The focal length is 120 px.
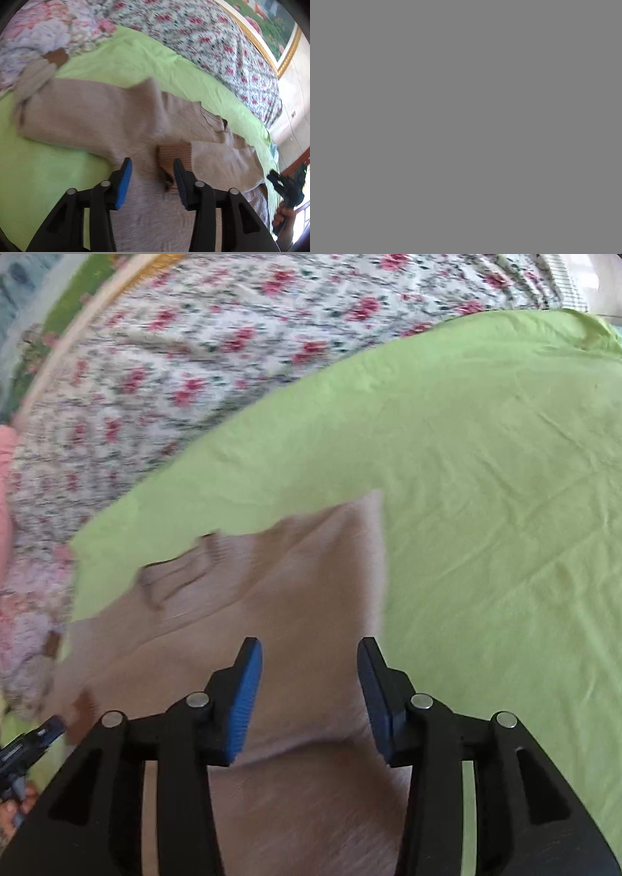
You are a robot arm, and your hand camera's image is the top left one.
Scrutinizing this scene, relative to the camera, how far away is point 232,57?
14.48 inches

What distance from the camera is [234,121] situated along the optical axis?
451mm

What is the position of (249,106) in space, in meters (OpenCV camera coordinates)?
(0.538, -0.115, 0.523)

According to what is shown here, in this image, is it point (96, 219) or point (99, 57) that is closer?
point (96, 219)

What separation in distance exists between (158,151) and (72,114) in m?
0.136

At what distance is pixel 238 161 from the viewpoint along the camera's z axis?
11.21 inches

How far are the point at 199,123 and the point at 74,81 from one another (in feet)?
0.937

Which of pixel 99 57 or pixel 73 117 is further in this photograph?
pixel 99 57

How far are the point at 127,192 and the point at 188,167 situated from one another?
0.298ft

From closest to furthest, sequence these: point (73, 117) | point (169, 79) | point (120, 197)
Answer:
point (120, 197) < point (73, 117) < point (169, 79)

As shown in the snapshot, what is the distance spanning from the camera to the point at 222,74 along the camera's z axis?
0.418 m

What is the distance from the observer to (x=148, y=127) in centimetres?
18.2

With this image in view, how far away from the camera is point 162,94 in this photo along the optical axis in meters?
0.255

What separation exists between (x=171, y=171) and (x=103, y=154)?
91mm

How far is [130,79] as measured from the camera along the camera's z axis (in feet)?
0.901

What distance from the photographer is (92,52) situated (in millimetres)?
280

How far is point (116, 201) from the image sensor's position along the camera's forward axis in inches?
2.46

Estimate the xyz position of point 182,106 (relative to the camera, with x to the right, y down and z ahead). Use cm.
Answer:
(6.7, -4.7, 27.9)

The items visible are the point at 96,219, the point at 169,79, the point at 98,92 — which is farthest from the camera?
the point at 169,79

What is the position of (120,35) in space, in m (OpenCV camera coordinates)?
(-0.118, -0.315, 0.314)

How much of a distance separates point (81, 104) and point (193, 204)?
0.184 m

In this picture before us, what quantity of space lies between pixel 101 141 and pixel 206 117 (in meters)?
0.284

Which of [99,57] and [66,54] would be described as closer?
[66,54]
